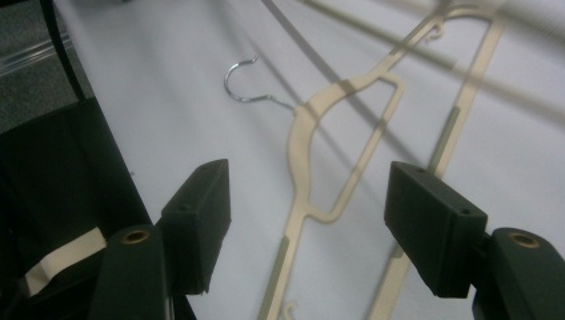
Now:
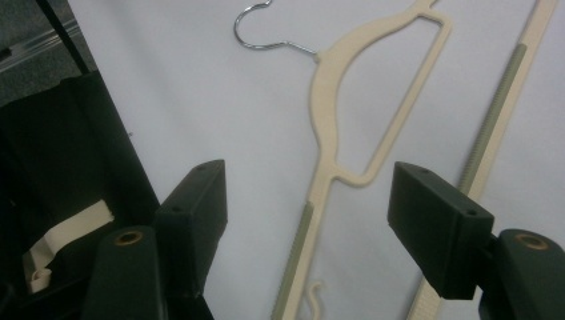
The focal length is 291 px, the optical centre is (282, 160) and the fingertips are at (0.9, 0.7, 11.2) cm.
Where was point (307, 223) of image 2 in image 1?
[284, 254]
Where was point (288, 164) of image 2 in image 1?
[268, 204]
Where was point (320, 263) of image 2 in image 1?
[294, 287]
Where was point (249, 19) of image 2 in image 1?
[237, 74]
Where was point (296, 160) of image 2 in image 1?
[275, 200]
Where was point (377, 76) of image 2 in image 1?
[344, 129]
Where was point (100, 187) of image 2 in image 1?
[95, 216]
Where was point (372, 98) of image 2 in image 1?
[339, 147]
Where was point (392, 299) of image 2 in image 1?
[351, 316]
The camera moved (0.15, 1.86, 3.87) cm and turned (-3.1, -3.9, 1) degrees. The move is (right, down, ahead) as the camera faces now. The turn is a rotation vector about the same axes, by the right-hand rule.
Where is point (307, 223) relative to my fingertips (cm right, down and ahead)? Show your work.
Match in image 1: (284, 254)
Lens distortion: small
With the camera's turn undone = (284, 254) rotated by (3.1, 3.9, -1) degrees = (305, 237)
Parallax in y = 237 - 223 = 14 px
Pixels from centre = 237 - 160 = 77 px
Depth = (focal length * move down - pixels from centre * move ahead) / parallax = (291 * 1.86 - 77 * 3.87) / 14 = (541.26 - 297.99) / 14 = 243.27 / 14 = 17.4 cm
Right of the camera = (x - centre x) * depth / focal length = (307 - 282) * 17.4 / 291 = 1.5 cm
Down from the camera = (y - centre y) * depth / focal length = (223 - 160) * 17.4 / 291 = 3.8 cm
From the fingertips = (right, down, depth) - fingertips = (1.5, 3.8, 17.4) - (0.9, 0.7, 11.2) = (0.6, 3.1, 6.2) cm
Is that point where the fingertips would close? no
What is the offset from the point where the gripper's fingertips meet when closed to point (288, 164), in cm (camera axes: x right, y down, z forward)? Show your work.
Match in image 1: (268, 204)
Lens distortion: small
With the camera's turn undone = (268, 204) rotated by (3.1, 3.9, -1) degrees = (288, 188)
Parallax in y = 188 - 164 = 24 px
Pixels from centre = 188 - 160 = 28 px
Depth = (focal length * move down - pixels from centre * move ahead) / parallax = (291 * 1.86 - 28 * 3.87) / 24 = (541.26 - 108.36) / 24 = 432.9 / 24 = 18.0 cm
Right of the camera = (x - centre x) * depth / focal length = (288 - 282) * 18.0 / 291 = 0.4 cm
Down from the camera = (y - centre y) * depth / focal length = (164 - 160) * 18.0 / 291 = 0.2 cm
From the fingertips = (right, down, depth) - fingertips = (0.4, 0.2, 18.0) - (0.9, 0.7, 11.2) = (-0.5, -0.5, 6.8) cm
Is that point where the fingertips would close? no
